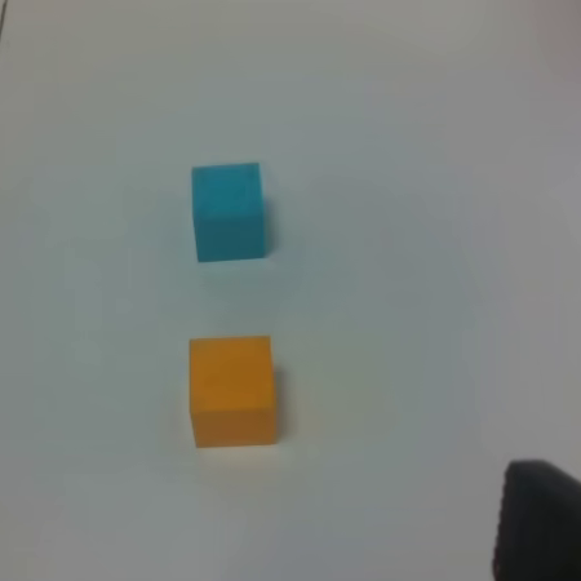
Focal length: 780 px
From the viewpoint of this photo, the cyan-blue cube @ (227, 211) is 43.3 centimetres away.
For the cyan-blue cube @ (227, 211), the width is 4.2 centimetres.
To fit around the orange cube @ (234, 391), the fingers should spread 3.9 centimetres.
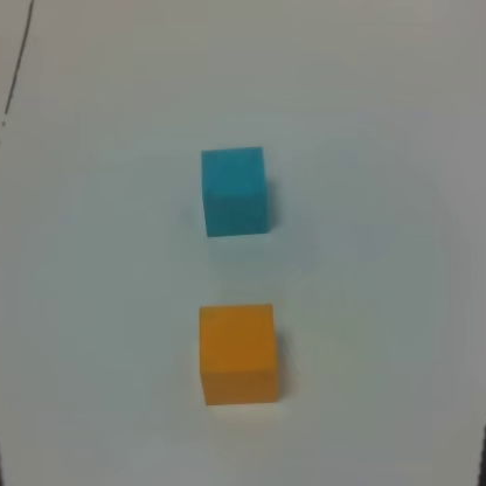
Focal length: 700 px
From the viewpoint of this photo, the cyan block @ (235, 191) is 43.2 centimetres away.
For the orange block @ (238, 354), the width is 4.0 centimetres.
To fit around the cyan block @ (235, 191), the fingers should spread 4.1 centimetres.
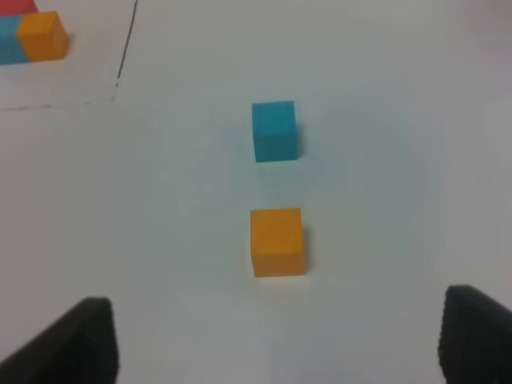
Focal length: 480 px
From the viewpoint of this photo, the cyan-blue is 43.3 centimetres away.
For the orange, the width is 4.1 centimetres.
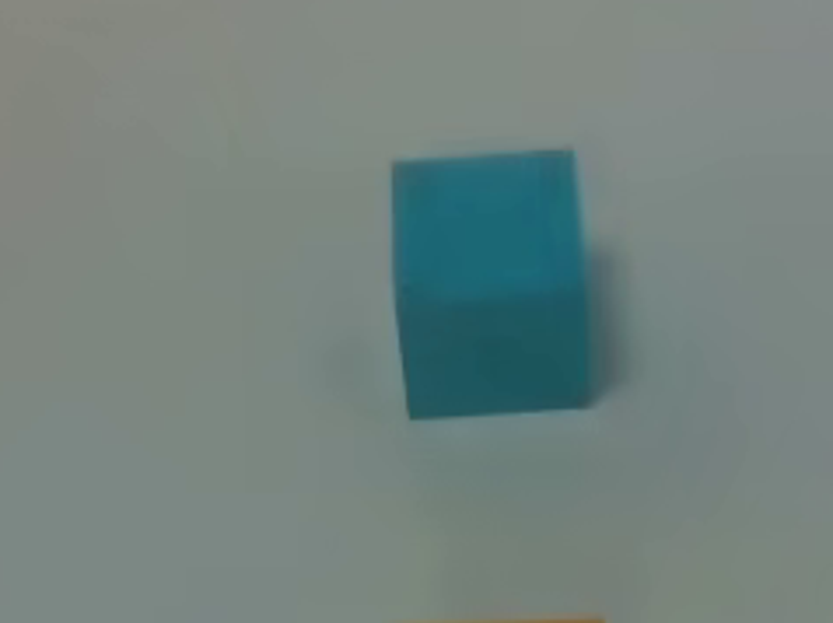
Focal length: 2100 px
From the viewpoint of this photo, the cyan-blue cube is 43.2 centimetres away.
